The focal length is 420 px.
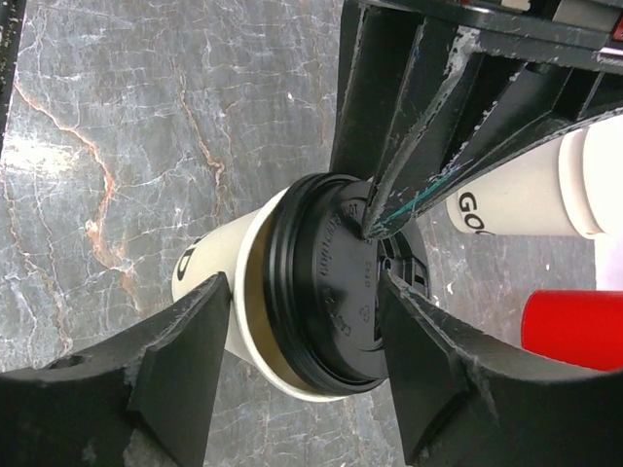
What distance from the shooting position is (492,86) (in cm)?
13.1

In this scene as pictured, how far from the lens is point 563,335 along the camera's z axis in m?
0.44

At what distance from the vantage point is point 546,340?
0.45m

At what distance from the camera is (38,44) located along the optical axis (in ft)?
0.69

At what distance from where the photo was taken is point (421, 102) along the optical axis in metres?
0.13

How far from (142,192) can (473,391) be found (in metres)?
0.21

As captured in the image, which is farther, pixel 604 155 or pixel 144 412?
pixel 604 155

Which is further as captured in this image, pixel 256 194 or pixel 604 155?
pixel 604 155

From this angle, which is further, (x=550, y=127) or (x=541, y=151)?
(x=541, y=151)

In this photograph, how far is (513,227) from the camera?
1.188 feet

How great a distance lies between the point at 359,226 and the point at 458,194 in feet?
0.83

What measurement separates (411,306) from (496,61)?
8.0 cm

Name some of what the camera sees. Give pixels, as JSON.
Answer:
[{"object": "takeout coffee", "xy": [218, 258]}]

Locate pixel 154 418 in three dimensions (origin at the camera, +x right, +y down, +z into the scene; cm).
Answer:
(-2.9, 3.4, 7.6)

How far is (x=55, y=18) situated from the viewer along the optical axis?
0.22 meters

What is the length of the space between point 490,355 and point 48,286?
0.676 feet

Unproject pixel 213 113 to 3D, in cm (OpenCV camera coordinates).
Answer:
(-6.2, -7.6, 26.6)

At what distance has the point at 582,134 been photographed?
307 mm
